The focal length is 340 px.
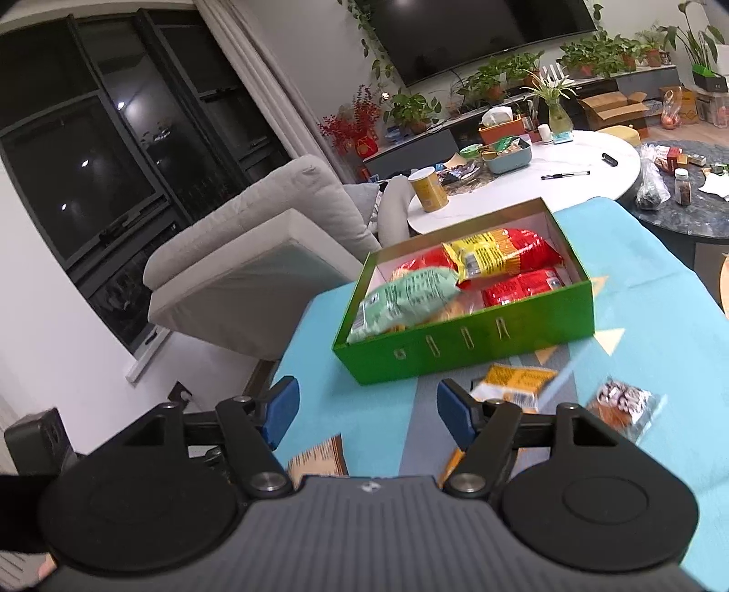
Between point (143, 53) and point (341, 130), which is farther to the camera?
point (341, 130)

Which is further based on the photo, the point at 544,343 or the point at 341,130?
the point at 341,130

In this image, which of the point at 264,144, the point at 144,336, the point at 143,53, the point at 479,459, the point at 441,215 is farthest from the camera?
the point at 264,144

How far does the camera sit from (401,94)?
6.862ft

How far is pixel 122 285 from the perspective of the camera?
106.7 centimetres

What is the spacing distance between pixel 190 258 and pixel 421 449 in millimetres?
670

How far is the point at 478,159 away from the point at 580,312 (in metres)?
0.992

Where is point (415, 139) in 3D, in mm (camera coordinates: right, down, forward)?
(334, -1156, 2191)

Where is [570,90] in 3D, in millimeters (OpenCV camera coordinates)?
(1404, -1474, 1698)

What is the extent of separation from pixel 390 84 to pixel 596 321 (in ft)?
8.058

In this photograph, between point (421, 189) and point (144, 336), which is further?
point (144, 336)

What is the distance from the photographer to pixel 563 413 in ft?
0.254

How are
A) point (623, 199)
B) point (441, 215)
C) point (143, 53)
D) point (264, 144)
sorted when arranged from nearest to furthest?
point (623, 199), point (441, 215), point (143, 53), point (264, 144)

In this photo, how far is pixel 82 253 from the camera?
90.6 cm

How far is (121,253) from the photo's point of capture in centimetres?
107.9

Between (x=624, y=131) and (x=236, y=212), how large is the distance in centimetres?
182.7

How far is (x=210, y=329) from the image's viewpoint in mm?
840

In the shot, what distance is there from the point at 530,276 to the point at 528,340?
0.291 ft

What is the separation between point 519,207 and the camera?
42.5 cm

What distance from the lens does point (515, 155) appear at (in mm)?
908

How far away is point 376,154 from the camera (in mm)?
2361

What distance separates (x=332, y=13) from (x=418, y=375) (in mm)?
2673

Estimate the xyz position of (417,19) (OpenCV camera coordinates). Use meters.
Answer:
(0.349, -2.004, 1.752)
